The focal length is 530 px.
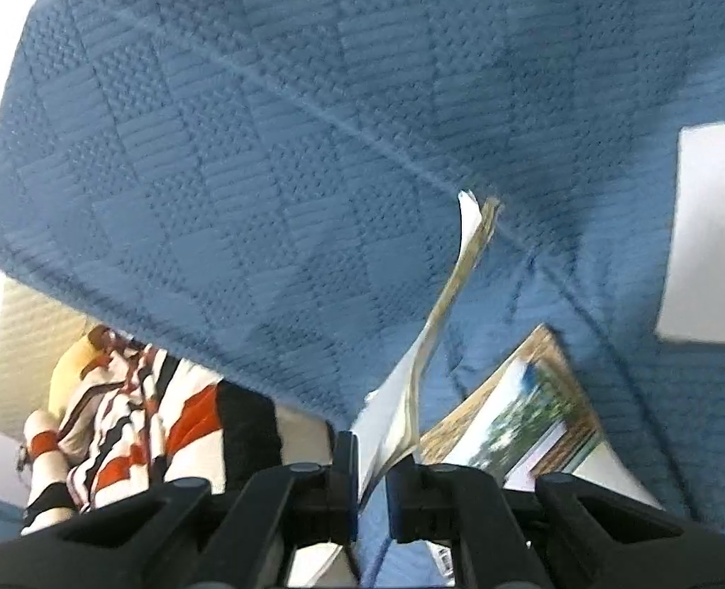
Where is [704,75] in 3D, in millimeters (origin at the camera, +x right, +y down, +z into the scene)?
(298, -201, 366)

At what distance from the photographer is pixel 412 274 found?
53.7 centimetres

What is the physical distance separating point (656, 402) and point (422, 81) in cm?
29.8

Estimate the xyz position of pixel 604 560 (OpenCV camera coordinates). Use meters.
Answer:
(0.033, 0.035, 0.059)

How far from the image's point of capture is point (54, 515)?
44.69 inches

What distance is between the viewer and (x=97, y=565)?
5.8 cm

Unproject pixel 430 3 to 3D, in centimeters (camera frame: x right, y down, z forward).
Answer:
(4.9, -21.9, 35.0)

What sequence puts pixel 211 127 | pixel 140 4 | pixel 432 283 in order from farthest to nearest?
pixel 432 283 → pixel 211 127 → pixel 140 4

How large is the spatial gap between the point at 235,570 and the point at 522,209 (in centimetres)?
42.8

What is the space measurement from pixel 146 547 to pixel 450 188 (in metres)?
0.395

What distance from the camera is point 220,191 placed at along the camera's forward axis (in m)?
0.466

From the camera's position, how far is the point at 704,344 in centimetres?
31.9

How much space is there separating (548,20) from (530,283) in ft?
0.830

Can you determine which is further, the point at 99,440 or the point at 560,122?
the point at 99,440

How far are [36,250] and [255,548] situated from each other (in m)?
0.571

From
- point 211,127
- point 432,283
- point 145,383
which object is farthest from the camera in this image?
point 145,383

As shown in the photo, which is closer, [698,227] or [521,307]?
[698,227]

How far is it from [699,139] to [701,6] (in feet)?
0.395

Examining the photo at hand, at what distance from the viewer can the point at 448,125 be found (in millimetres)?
402

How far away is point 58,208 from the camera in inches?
18.69

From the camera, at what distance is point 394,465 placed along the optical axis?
10.7 centimetres

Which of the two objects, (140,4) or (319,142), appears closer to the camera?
(140,4)

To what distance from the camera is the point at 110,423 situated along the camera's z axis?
109.7 centimetres
